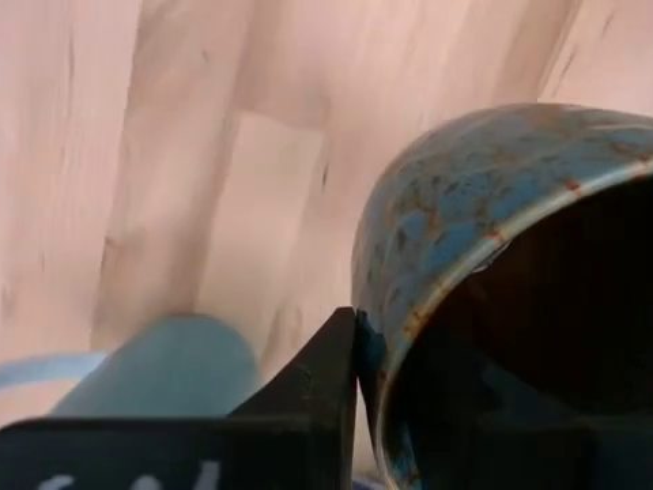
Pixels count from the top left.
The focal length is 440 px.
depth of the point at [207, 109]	21 centimetres.
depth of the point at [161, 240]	23 centimetres.
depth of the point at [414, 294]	8 centimetres.
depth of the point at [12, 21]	19 centimetres.
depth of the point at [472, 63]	21 centimetres.
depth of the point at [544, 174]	7 centimetres.
